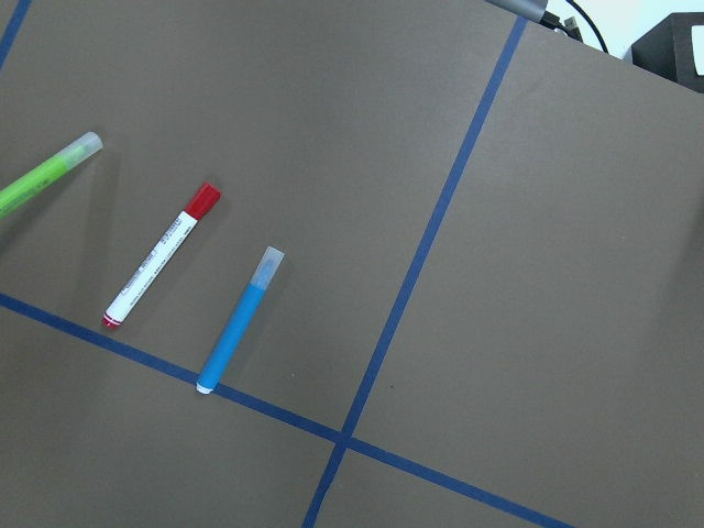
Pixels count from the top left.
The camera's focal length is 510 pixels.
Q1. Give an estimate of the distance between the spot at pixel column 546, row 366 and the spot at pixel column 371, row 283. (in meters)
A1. 0.168

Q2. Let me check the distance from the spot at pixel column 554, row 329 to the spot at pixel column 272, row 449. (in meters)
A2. 0.264

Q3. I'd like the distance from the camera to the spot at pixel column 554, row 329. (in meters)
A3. 0.442

